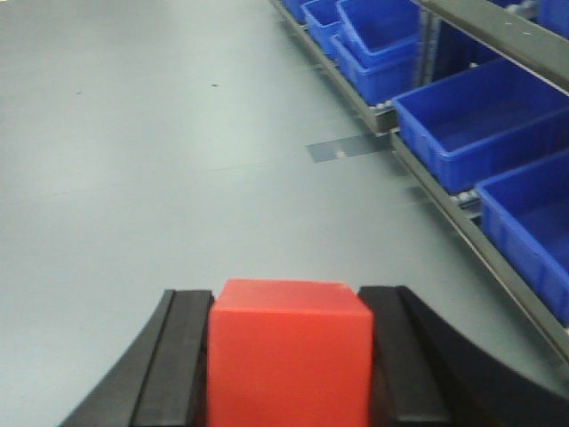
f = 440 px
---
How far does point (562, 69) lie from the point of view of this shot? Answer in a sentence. The camera is 634 millimetres from point (562, 69).
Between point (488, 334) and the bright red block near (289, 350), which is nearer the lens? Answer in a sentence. That would be the bright red block near (289, 350).
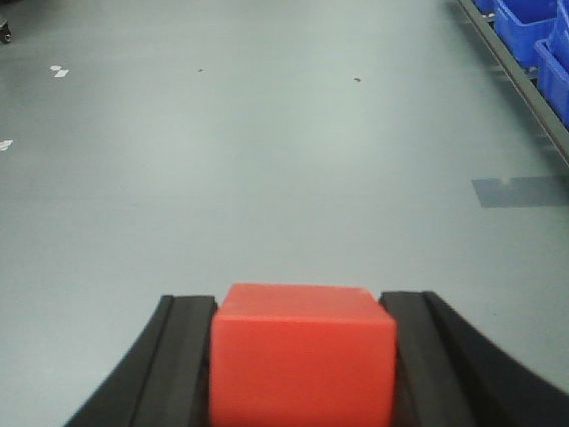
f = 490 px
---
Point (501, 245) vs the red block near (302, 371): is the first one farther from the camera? Yes.
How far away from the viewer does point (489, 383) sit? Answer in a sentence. It's about 80 millimetres away.
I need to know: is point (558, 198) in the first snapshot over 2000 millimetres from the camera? No.
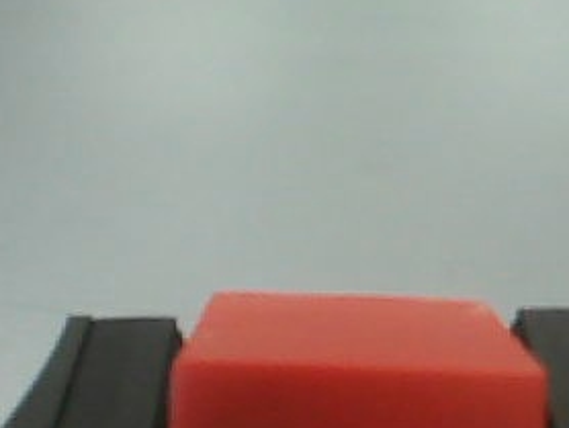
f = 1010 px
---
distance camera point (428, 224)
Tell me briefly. Close to 1358 millimetres.
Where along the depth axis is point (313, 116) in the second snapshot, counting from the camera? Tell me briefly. Maybe 1940 millimetres.
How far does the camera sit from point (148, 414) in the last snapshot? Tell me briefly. About 100 millimetres from the camera.
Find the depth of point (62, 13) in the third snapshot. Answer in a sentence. That's 1798 millimetres.
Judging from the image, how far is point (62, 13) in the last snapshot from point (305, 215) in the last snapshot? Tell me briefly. 701 millimetres or so.
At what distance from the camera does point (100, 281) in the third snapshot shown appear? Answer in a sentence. It's roughly 1327 millimetres from the lens.
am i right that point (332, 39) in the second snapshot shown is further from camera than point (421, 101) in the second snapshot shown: Yes.
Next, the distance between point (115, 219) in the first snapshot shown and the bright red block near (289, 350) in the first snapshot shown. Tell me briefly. 1642 millimetres or so.
